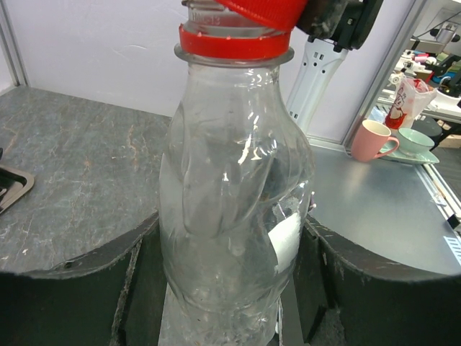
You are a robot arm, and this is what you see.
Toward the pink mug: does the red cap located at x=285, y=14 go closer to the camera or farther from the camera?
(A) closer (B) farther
(B)

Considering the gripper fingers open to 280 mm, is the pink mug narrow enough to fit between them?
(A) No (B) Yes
(B)

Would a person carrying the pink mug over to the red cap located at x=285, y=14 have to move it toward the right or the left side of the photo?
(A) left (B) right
(A)

